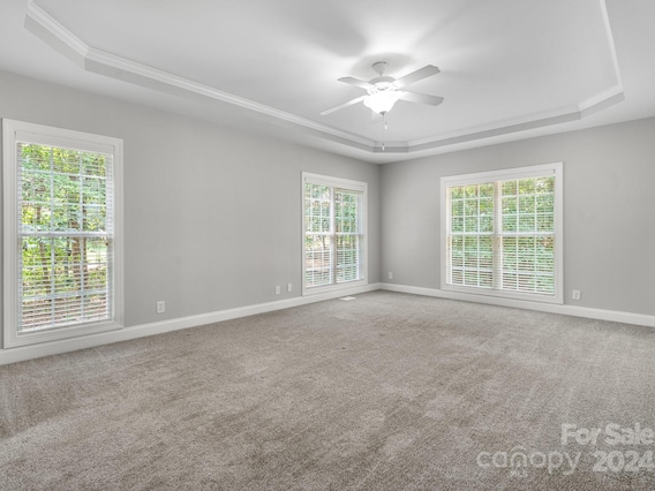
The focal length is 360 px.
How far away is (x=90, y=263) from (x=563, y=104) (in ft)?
18.8

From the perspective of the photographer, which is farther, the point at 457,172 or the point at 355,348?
the point at 457,172

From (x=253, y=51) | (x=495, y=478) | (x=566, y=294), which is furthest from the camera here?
(x=566, y=294)

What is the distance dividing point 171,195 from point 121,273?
41.3 inches

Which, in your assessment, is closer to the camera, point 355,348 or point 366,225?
point 355,348

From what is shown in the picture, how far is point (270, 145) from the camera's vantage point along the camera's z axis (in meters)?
5.26

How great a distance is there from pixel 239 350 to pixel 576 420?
268 cm

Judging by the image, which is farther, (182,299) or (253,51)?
(182,299)

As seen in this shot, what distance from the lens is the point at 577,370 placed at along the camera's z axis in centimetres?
309

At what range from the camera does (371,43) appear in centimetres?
300

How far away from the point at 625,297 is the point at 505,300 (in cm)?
144

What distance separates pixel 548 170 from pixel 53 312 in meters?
6.37

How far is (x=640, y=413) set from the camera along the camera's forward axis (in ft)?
7.78

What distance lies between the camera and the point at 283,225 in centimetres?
548

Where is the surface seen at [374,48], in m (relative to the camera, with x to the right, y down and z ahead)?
(0.40, -1.70, 3.10)

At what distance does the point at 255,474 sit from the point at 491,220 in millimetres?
5397

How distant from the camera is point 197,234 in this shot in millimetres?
4404

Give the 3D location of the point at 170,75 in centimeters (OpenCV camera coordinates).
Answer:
(-159, -171, 351)

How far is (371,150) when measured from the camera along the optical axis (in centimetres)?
629

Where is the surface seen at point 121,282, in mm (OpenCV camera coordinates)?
(-2205, 400, 3711)

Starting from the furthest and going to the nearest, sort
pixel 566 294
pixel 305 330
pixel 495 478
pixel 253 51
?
pixel 566 294, pixel 305 330, pixel 253 51, pixel 495 478

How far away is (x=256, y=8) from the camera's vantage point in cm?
251

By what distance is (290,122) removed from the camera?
488 centimetres
